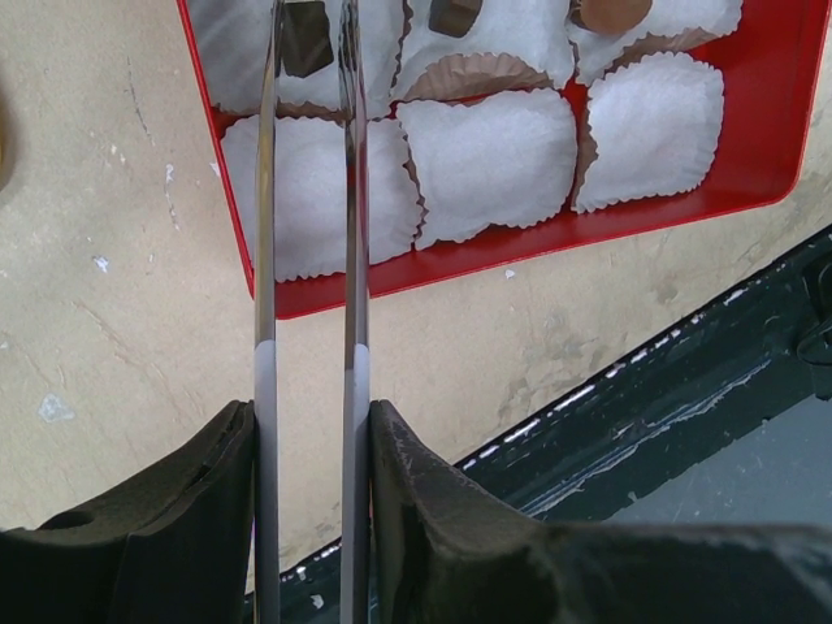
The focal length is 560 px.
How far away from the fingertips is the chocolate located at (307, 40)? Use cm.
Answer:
15.7 cm
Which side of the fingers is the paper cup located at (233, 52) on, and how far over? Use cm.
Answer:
Left by 3.7 cm
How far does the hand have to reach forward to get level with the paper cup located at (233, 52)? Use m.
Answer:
0.150 m
